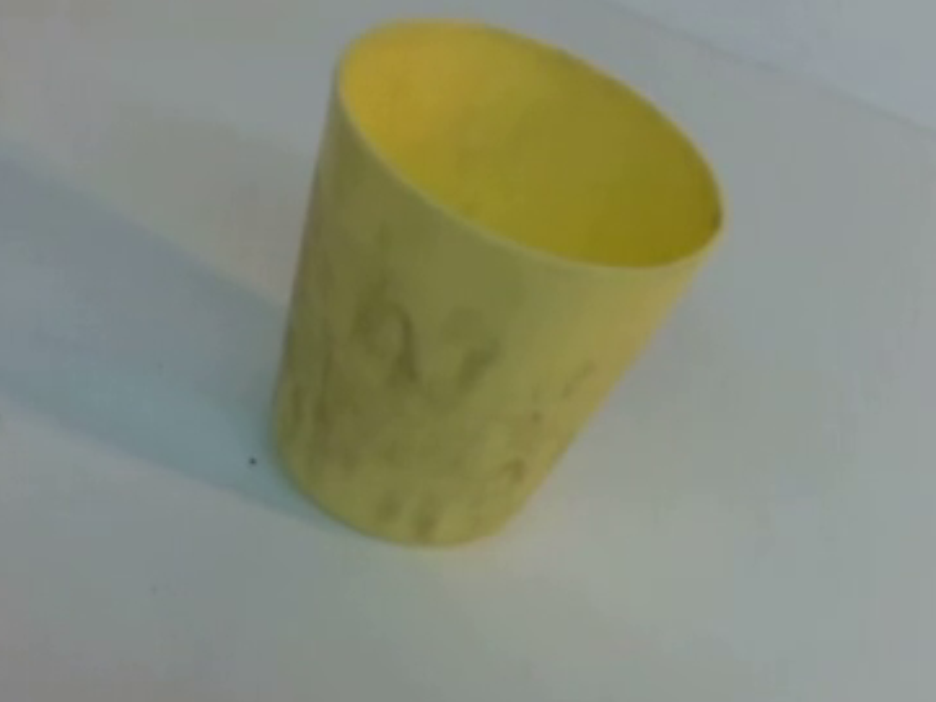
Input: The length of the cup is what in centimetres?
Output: 10.4 centimeters
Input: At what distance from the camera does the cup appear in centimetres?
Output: 27.2 centimeters
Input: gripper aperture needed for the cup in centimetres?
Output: 6.9 centimeters
